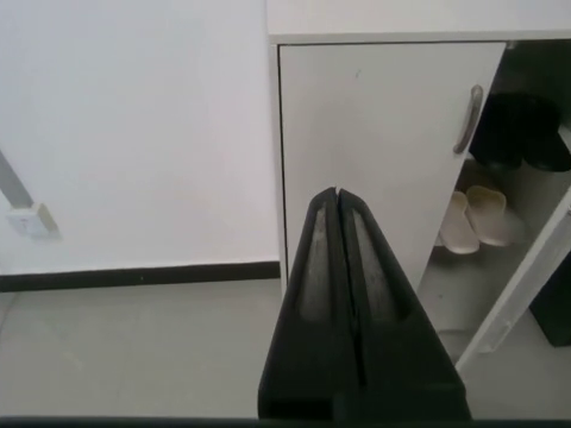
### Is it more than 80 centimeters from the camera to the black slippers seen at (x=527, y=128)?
no

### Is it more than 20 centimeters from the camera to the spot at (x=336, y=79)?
yes

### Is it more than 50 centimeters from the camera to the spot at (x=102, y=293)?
yes

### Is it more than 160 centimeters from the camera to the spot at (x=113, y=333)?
no

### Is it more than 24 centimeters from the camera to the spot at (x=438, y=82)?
yes

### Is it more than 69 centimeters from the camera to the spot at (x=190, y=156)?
yes

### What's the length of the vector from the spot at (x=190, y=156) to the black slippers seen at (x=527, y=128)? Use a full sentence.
The estimated distance from the black slippers seen at (x=527, y=128) to the spot at (x=190, y=156) is 65.7 centimeters.

